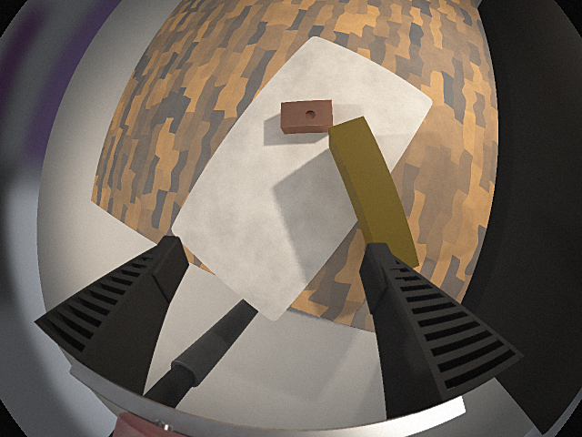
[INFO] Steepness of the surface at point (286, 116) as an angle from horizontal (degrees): 0 deg
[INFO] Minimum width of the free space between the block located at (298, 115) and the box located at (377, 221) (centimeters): 2.3 cm
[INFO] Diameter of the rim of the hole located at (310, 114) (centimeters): 1.7 cm
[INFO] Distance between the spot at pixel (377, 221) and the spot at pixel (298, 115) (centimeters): 20.3 cm
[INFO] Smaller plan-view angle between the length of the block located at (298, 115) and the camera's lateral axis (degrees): 1 deg
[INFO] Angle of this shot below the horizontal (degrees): 80 deg
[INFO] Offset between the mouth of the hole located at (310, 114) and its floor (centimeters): 0.6 cm
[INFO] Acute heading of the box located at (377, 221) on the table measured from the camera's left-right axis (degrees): 70 deg
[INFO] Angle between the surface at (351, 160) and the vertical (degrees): 90 deg
